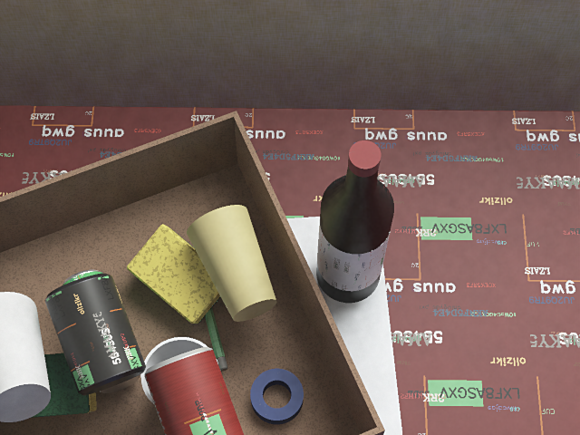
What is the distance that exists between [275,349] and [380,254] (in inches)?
7.00

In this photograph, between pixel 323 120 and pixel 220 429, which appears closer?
pixel 220 429

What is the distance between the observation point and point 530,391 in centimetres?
121.1

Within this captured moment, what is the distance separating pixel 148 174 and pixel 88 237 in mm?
110

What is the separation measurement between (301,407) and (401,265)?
21.2 cm

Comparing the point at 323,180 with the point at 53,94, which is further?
the point at 53,94

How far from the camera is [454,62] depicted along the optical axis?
1.506m

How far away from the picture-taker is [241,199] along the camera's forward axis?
1305 millimetres

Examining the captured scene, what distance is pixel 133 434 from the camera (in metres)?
1.186

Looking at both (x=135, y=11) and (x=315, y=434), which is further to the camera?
(x=135, y=11)

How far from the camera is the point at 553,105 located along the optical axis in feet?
5.282

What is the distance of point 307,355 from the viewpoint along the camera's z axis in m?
1.224

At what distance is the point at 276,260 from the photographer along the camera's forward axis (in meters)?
1.273

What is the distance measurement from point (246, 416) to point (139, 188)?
0.984 feet

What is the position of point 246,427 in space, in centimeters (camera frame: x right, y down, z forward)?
(-4.9, 23.4, 119.0)

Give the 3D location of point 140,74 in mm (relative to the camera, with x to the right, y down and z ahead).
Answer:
(-215, -206, 1542)

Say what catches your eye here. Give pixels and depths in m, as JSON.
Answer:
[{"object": "can", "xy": [94, 333], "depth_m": 1.079}, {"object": "cup", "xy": [234, 261], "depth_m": 1.151}]

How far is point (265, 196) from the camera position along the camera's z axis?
1.208 m
